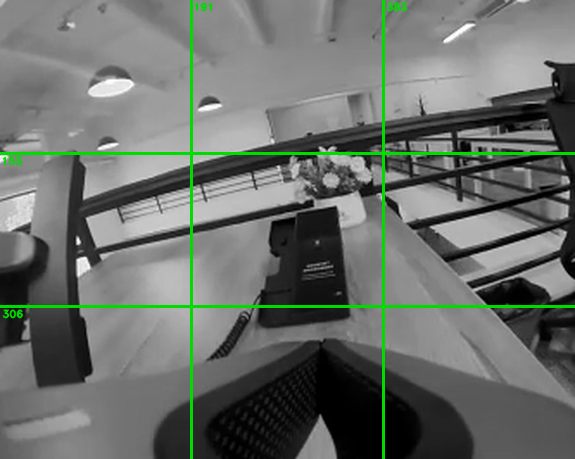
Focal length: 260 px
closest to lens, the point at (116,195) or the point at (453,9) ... the point at (116,195)
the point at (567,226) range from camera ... 0.88 m
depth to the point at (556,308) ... 0.86 m
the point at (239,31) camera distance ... 4.68 m
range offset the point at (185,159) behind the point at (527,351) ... 6.36 m
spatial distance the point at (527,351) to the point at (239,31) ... 6.34 m
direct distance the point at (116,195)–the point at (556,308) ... 2.09 m
